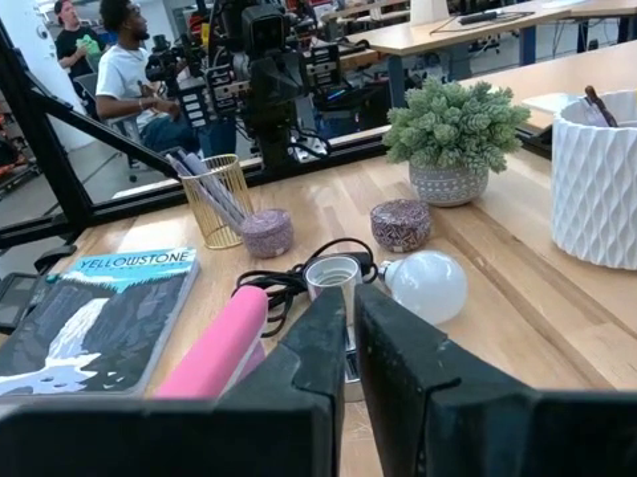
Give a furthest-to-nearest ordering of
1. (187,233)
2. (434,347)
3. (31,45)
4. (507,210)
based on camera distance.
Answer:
(31,45) → (187,233) → (507,210) → (434,347)

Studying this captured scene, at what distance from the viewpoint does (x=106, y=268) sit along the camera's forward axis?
496 millimetres

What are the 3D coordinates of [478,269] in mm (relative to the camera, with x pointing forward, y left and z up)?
(384, -139, -27)

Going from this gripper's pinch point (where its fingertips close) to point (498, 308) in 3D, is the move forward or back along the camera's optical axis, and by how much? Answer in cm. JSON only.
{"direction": "forward", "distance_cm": 22.5}

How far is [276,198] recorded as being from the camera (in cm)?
64.4

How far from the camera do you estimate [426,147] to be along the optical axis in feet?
1.528

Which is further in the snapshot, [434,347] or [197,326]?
[197,326]

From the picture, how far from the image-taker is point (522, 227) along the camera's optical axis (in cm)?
43.7

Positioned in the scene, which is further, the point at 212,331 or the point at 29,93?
the point at 29,93

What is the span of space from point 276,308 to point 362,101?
197.6cm

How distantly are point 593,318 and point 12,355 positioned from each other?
1.533 feet

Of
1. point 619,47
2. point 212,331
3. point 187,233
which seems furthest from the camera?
point 619,47

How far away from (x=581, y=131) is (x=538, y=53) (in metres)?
3.449

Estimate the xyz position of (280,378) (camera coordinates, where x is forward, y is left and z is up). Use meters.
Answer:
(0.065, 0.006, -0.021)

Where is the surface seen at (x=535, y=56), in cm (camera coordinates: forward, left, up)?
(298.7, -147.9, 124.4)

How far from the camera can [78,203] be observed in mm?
718

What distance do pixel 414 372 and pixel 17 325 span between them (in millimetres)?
473

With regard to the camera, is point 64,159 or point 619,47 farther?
point 619,47

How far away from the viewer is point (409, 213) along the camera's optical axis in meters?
0.434

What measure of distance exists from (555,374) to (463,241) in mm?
179

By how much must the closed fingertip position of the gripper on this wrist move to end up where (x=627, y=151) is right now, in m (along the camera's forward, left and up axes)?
(0.191, -0.202, 0.077)

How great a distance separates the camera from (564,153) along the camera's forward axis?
1.123ft

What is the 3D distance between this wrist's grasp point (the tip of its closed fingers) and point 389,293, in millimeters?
271

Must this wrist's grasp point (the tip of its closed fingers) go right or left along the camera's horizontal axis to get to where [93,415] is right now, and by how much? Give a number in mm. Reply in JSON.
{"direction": "left", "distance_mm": 28}

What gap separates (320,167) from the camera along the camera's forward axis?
0.725m

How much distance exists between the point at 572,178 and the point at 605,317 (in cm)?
10.8

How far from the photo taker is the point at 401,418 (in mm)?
74
